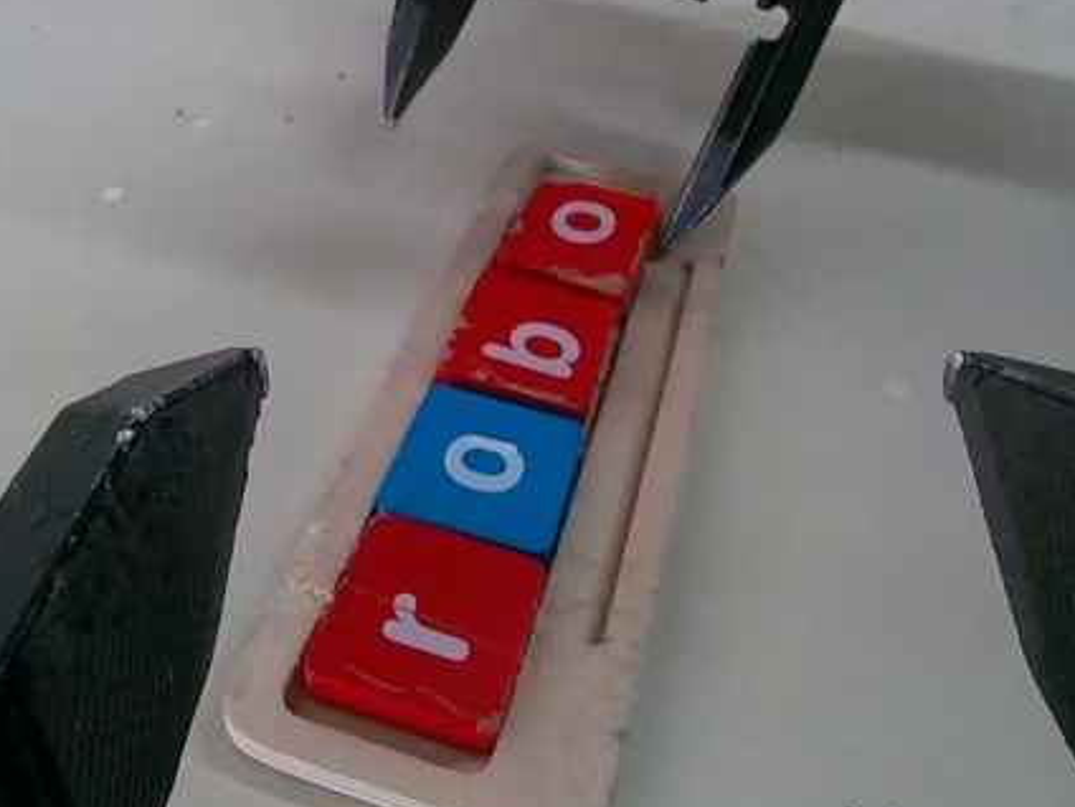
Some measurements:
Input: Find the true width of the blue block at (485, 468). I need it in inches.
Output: 1.2 inches
